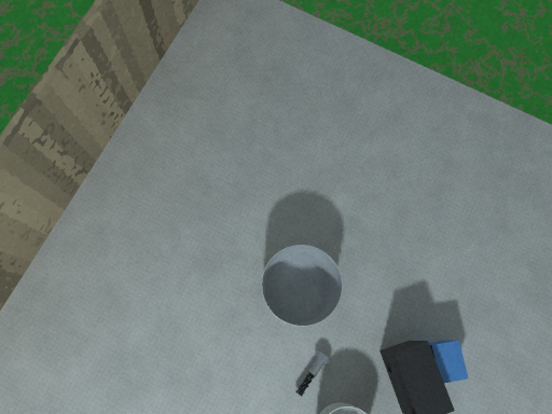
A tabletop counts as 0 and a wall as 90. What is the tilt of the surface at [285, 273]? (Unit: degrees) about 0°
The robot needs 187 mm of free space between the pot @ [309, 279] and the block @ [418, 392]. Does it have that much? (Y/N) N
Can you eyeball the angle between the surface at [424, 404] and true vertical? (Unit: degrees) about 90°
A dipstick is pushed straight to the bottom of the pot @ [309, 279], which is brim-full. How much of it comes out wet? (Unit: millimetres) about 102 mm
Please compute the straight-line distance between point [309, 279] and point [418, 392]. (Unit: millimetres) about 273 mm
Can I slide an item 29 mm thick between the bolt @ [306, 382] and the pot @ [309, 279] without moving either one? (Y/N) Y
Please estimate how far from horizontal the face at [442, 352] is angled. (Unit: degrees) about 0°
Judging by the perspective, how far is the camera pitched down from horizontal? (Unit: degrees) about 75°
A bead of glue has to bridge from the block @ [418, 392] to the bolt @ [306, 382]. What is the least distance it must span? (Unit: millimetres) about 94 mm
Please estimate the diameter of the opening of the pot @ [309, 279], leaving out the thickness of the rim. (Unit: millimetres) about 135 mm
